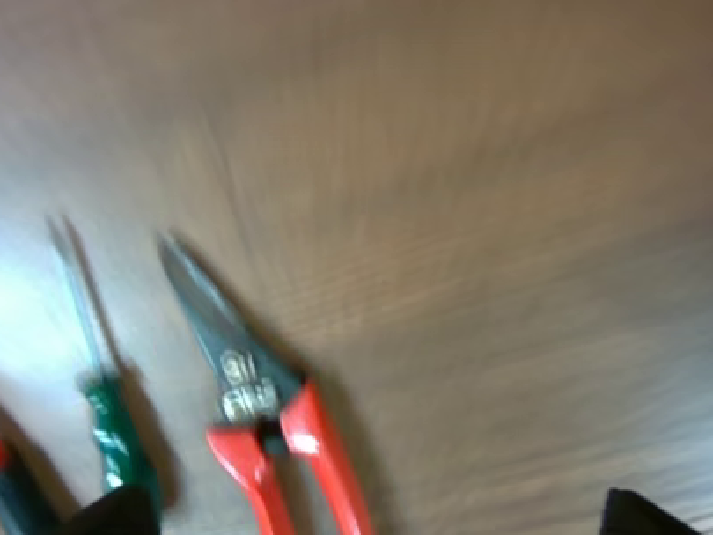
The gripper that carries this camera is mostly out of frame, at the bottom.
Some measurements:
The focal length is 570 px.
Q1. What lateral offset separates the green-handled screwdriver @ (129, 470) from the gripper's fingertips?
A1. 10.3 cm to the left.

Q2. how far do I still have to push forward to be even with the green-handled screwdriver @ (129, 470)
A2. About 11.2 cm.

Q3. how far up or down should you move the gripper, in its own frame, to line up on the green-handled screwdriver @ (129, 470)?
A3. 8.9 cm down.

